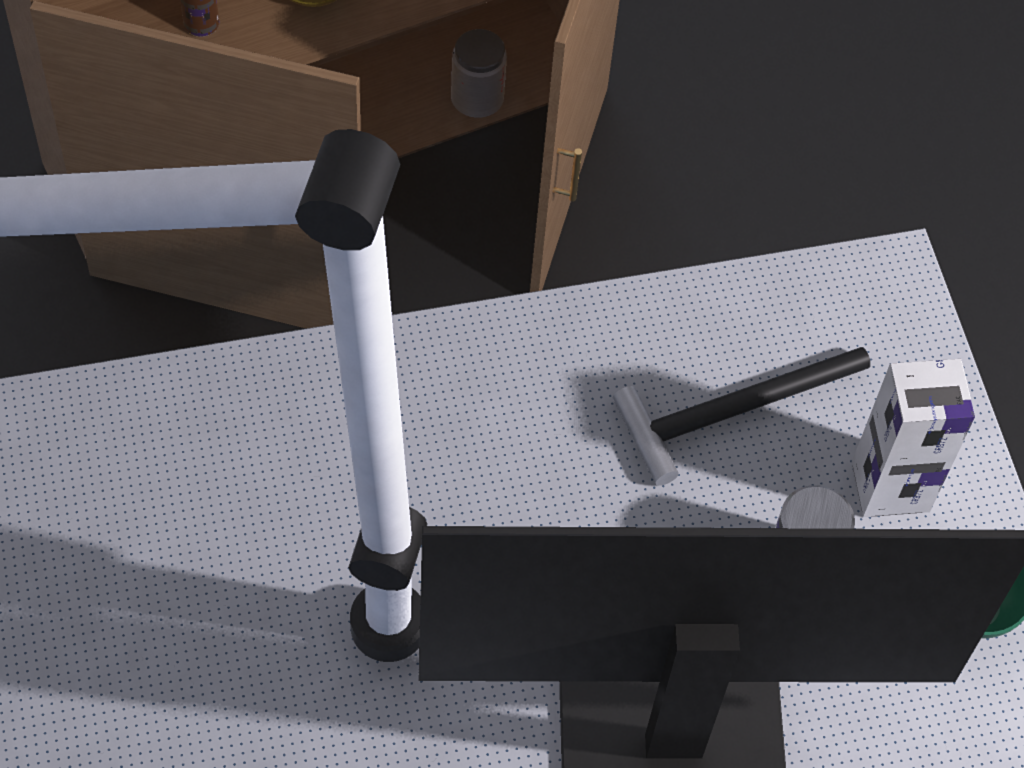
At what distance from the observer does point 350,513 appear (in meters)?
2.25

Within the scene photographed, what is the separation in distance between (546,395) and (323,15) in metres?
1.12

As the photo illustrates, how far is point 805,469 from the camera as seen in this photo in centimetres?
230.1

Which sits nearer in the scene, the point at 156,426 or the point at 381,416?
the point at 381,416

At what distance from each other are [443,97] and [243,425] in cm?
139.2

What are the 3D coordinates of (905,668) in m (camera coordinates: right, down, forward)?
(0.363, 0.262, 2.001)

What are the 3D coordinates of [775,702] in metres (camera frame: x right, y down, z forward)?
(0.262, 0.316, 2.157)

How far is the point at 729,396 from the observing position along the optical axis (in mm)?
2313

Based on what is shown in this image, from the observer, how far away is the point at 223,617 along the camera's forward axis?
2.19 m

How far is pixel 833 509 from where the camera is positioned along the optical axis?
84.85 inches

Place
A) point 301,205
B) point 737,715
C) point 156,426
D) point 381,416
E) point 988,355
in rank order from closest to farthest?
1. point 301,205
2. point 381,416
3. point 737,715
4. point 156,426
5. point 988,355

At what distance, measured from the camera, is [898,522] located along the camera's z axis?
89.57 inches

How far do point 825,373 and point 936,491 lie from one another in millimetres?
185

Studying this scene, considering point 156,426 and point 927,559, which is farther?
point 156,426

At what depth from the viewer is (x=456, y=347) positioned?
92.78 inches

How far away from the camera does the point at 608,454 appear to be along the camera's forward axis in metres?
2.30

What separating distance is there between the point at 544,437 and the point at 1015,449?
1.24 m
